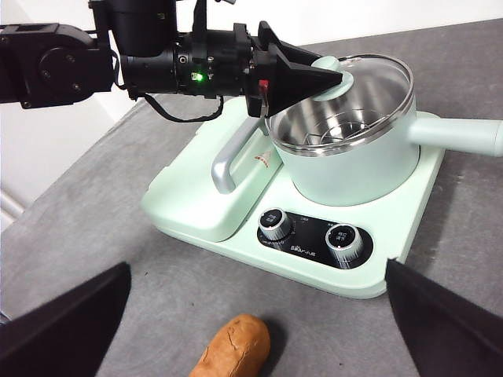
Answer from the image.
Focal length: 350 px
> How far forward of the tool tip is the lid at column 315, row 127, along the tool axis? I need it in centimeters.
33.1 centimeters
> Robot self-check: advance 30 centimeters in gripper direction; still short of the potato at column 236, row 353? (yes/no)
No
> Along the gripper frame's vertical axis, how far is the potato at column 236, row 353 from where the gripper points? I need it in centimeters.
Down: 19.5 centimeters
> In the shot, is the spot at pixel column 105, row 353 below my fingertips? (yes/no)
Yes
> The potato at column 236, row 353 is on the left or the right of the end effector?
Left
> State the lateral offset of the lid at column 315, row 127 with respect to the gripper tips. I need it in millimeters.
Right: 71 millimeters
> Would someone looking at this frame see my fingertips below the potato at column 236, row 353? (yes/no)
No
